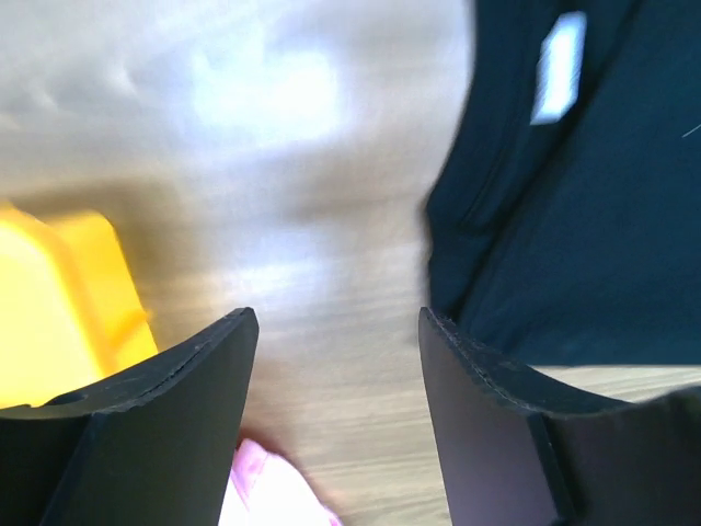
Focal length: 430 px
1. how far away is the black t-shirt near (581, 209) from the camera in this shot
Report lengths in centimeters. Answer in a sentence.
The black t-shirt near (581, 209) sits 19.1 centimeters from the camera.
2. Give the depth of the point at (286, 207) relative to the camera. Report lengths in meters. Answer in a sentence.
The point at (286, 207) lies at roughly 0.198 meters from the camera.
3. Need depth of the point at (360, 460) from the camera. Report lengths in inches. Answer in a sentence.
The distance between the lens and the point at (360, 460) is 10.2 inches.
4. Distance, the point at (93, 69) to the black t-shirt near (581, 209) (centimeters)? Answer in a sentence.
The Euclidean distance from the point at (93, 69) to the black t-shirt near (581, 209) measures 21.9 centimeters.
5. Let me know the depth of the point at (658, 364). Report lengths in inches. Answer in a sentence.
The point at (658, 364) has a depth from the camera of 8.8 inches.
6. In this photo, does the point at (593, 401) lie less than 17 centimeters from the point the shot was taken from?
yes
